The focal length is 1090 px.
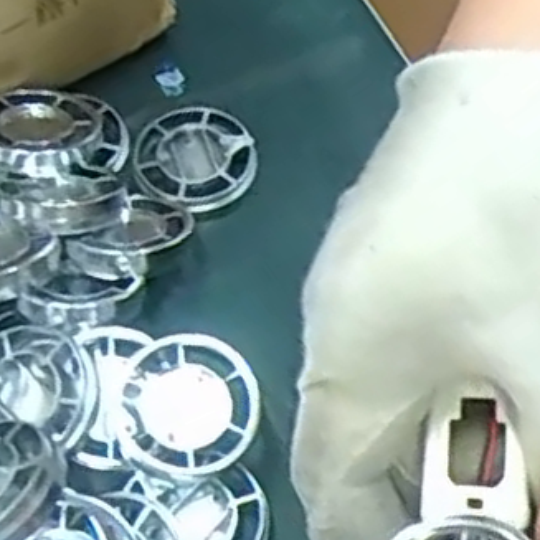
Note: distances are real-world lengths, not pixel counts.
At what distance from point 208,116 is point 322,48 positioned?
57 millimetres

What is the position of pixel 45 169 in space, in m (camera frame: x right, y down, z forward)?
(-0.067, -0.030, 0.330)

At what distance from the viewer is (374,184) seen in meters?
0.26

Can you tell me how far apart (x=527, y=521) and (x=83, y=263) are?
0.15 metres

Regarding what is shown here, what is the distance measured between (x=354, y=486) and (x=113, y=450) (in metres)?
0.07

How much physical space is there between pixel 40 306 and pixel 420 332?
0.390ft

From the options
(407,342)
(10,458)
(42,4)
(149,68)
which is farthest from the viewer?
(149,68)

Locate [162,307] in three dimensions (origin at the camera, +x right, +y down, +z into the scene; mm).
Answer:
(-31, 11, 324)

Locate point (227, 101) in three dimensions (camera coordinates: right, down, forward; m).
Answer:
(-0.014, -0.057, 0.368)

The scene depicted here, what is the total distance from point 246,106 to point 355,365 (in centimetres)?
15.4

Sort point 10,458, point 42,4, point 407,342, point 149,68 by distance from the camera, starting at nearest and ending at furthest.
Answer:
point 407,342 < point 10,458 < point 42,4 < point 149,68

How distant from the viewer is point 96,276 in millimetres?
320

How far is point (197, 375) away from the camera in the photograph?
0.971 ft

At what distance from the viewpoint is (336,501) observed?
0.810 feet

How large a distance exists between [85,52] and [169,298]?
94 millimetres

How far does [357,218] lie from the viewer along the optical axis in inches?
9.86

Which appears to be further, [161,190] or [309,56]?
[309,56]

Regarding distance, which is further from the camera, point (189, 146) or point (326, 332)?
point (189, 146)

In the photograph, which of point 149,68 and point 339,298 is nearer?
point 339,298

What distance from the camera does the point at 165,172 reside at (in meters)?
0.35

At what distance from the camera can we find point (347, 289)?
0.24 m

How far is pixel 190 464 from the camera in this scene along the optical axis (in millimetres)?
285

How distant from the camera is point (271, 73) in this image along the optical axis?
38.1 cm
